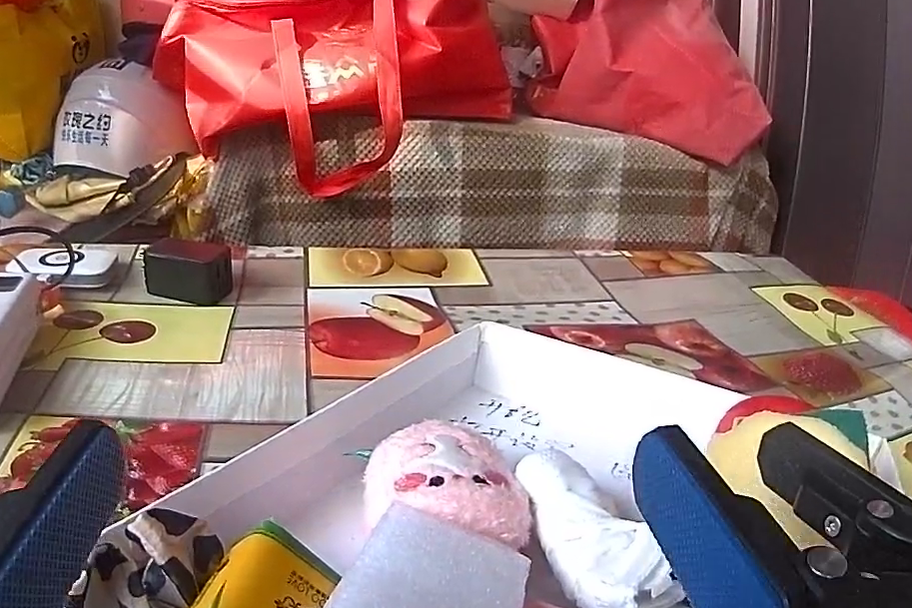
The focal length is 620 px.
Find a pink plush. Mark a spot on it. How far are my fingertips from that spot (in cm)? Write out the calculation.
Where the fingertips would meet: pixel (376, 424), depth ≈ 13.1 cm
Pink plush: pixel (445, 493), depth ≈ 19.7 cm
Forward = object depth − fingertip depth = 19.7 − 13.1 = 6.6 cm
Right of the fingertips ≈ 2.3 cm
Down from the fingertips ≈ 4.3 cm
Straight-line distance = √(forward² + right² + down²) = √(6.6² + 2.3² + 4.3²) = 8.2 cm
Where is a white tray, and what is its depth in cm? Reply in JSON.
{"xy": [388, 390], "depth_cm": 28.3}
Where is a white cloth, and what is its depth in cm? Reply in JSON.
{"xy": [594, 539], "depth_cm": 18.5}
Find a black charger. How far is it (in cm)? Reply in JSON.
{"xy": [185, 268], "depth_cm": 45.2}
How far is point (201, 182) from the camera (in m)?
0.719
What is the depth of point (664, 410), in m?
0.271
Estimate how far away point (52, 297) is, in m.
0.439
